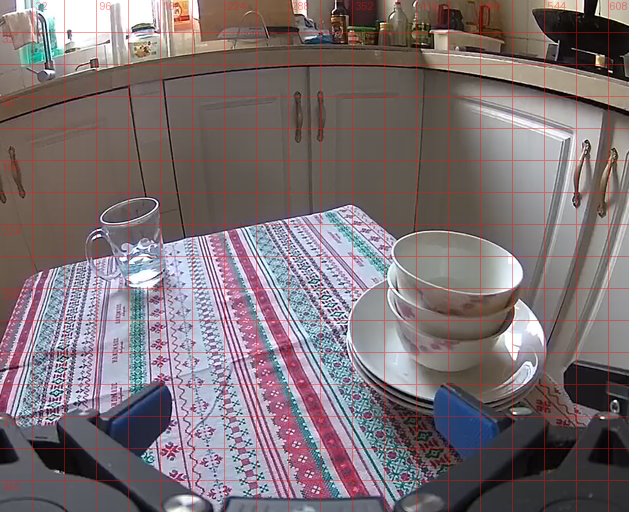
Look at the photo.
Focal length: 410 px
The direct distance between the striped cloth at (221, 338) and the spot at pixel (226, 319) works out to 3.1 centimetres.
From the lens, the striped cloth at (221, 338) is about 41.2 centimetres away.
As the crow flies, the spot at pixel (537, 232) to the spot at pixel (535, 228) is 1.0 centimetres.
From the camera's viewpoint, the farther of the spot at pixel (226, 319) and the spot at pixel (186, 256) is the spot at pixel (186, 256).
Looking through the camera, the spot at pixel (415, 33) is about 127.0 centimetres away.
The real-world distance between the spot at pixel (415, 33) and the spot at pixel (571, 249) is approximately 95.0 centimetres.
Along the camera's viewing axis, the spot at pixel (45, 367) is 36.6 centimetres out.
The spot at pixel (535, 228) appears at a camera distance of 86.2 centimetres.
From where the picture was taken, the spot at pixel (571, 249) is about 76.5 centimetres away.
